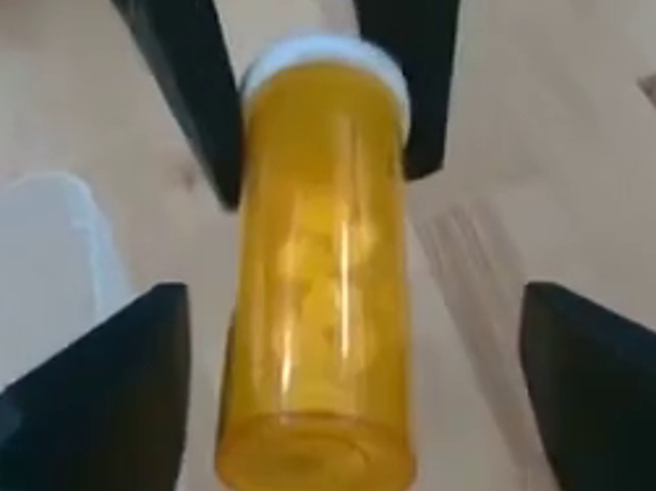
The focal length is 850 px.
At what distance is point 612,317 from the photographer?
96 millimetres

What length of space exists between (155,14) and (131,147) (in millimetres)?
235

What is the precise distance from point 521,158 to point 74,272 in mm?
154

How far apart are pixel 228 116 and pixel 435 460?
140 mm

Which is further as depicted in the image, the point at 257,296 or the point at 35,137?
the point at 35,137

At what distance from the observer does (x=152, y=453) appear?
0.087 metres

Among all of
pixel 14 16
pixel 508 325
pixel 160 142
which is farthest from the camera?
pixel 14 16

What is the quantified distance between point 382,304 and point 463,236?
18.1 centimetres

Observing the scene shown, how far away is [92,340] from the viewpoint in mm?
88

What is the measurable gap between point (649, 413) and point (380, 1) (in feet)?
0.274

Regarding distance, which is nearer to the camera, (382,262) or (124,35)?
(382,262)

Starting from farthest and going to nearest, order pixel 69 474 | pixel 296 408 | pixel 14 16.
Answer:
pixel 14 16, pixel 296 408, pixel 69 474

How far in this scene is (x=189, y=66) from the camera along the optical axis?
0.121 m

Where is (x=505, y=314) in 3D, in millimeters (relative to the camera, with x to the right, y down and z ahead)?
(52, 20, 256)

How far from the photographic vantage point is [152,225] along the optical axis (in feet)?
1.032

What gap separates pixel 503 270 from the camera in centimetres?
26.6

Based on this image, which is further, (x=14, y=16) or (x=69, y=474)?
(x=14, y=16)

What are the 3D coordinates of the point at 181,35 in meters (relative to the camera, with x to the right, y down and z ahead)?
(-0.021, -0.031, 0.120)

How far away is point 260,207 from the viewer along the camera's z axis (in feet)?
0.357

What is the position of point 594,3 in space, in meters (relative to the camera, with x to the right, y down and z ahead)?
(0.107, -0.097, 0.339)

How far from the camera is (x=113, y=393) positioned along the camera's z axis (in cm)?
7.5

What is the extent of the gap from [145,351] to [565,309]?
47mm

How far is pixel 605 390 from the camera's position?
0.086 m
